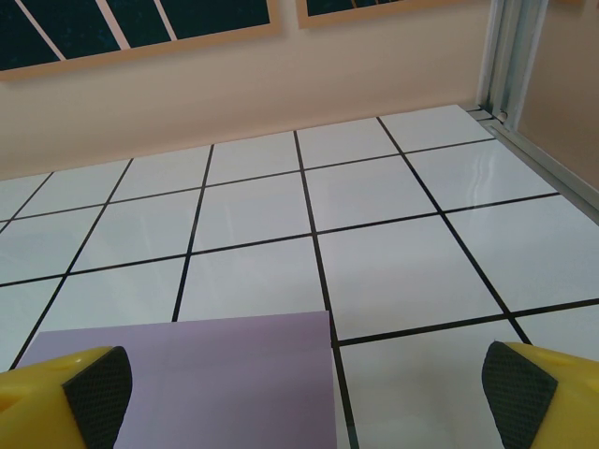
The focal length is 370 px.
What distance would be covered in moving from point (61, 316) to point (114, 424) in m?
0.210

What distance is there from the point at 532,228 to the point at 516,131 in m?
0.211

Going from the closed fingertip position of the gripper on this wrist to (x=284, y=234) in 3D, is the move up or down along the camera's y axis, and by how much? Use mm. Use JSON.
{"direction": "up", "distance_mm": 30}

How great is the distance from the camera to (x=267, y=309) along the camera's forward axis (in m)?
0.238

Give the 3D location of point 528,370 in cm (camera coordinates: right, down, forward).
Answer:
(4.8, 3.0, 7.6)

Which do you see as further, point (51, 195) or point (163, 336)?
point (51, 195)

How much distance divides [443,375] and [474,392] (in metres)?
0.016

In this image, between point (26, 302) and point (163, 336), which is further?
point (26, 302)

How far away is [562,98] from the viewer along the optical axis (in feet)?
1.187

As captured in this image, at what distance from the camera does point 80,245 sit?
32.1 cm

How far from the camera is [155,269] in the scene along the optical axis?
0.926 ft

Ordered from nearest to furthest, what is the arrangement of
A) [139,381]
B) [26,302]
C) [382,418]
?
[382,418] < [139,381] < [26,302]

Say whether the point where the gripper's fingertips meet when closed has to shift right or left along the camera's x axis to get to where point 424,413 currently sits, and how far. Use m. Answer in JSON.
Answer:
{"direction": "right", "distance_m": 0.058}

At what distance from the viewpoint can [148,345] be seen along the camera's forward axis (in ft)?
0.746

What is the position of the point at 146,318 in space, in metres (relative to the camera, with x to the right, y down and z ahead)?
(-0.102, 0.060, 0.245)

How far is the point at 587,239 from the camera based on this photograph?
0.808ft

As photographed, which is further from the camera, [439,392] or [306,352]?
[306,352]

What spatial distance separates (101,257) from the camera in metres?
0.303

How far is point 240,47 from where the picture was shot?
16.34 inches

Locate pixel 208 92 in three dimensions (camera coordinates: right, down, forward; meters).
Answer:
(-0.109, -0.163, 0.440)

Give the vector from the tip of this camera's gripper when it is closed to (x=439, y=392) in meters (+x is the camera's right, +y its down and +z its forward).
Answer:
(0.067, 0.047, 0.089)

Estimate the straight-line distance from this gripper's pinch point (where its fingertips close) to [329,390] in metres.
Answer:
0.110

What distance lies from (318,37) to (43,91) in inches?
12.75

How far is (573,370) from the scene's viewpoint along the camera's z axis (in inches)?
2.83

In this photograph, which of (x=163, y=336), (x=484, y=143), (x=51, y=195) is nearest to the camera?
(x=163, y=336)

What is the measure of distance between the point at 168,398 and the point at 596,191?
334 mm

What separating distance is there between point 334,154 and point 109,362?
1.083ft
